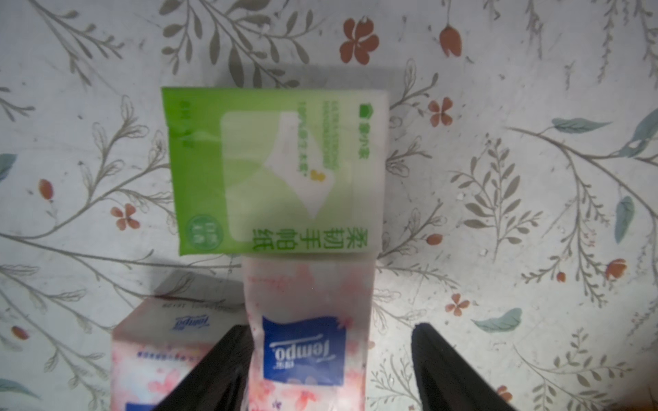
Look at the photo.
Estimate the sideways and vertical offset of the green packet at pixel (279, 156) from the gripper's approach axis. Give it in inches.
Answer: left by 0.6, up by 2.7
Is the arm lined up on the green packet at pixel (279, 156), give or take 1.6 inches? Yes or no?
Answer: no
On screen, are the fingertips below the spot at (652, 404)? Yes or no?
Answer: no
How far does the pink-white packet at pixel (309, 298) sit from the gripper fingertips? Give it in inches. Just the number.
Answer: 0.9
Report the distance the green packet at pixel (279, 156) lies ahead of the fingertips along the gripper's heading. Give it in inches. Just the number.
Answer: 0.4
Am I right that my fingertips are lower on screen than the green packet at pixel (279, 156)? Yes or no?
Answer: yes
